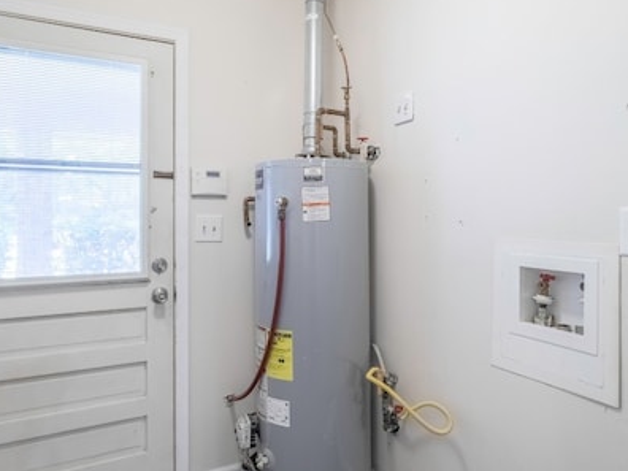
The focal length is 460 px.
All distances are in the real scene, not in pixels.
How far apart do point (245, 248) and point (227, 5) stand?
1.18 meters

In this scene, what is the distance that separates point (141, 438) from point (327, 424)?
0.83 m

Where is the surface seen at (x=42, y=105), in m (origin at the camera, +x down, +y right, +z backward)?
(-0.52, -1.08, -1.87)

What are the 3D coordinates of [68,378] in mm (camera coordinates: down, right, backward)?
(577, -992, -1950)

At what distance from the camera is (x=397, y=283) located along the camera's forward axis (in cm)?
200

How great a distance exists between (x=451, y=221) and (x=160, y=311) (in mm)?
1313

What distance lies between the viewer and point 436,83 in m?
1.73

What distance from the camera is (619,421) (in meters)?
1.18

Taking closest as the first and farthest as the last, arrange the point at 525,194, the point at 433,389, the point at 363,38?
the point at 525,194, the point at 433,389, the point at 363,38

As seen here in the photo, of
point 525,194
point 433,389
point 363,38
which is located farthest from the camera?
point 363,38

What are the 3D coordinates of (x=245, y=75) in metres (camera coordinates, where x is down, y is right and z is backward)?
(-0.79, -0.33, -2.23)

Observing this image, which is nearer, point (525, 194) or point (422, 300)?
point (525, 194)

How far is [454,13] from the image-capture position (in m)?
1.64

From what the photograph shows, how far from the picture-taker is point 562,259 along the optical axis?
130cm

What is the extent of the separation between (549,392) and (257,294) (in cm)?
115

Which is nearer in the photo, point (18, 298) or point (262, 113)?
point (18, 298)

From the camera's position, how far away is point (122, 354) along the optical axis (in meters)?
2.03

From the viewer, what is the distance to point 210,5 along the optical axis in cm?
215

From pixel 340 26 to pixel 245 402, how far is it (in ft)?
6.40

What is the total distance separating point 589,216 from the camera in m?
1.23

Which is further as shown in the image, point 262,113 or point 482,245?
point 262,113

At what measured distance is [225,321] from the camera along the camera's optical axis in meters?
2.23

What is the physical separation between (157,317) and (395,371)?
107 centimetres
